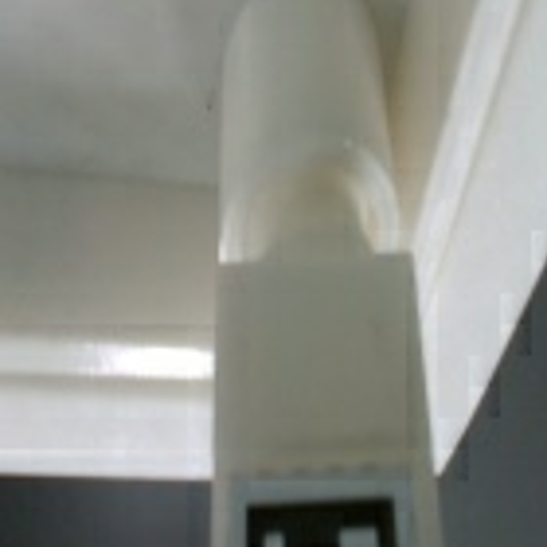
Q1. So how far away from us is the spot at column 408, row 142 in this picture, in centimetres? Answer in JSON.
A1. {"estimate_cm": 12.0}

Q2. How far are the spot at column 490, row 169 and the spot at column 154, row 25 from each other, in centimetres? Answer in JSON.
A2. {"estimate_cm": 6.6}

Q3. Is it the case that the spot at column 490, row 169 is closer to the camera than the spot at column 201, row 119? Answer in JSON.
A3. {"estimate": true}

